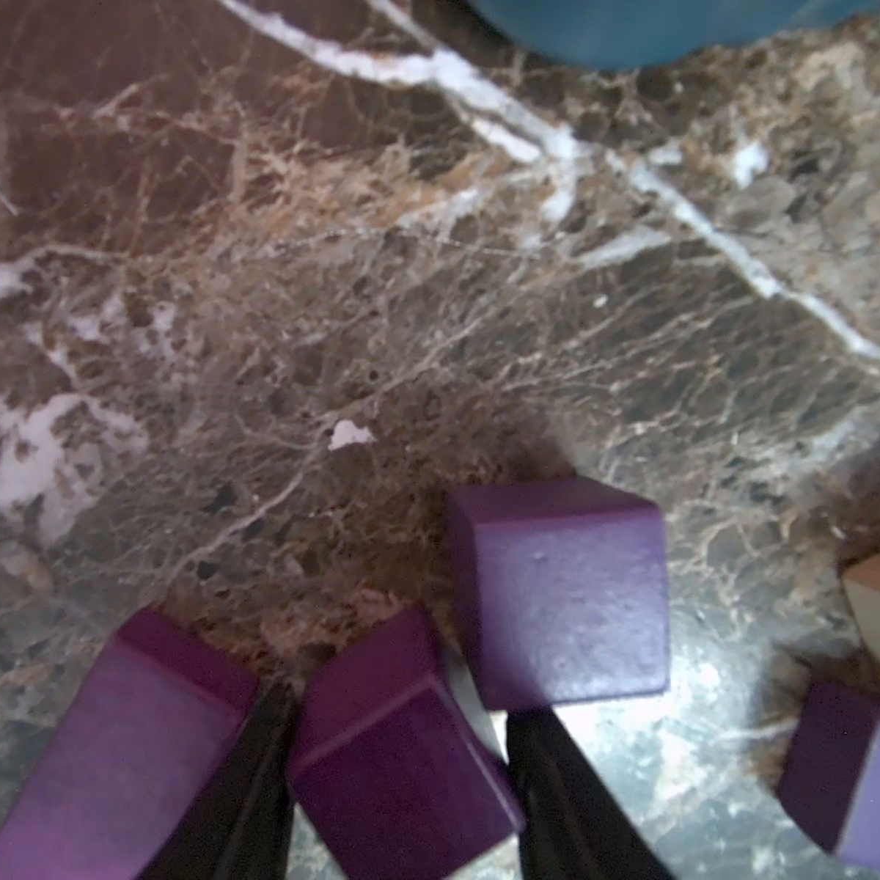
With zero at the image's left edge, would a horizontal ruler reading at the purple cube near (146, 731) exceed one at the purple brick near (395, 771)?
no
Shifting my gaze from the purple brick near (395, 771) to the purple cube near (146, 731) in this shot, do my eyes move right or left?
left
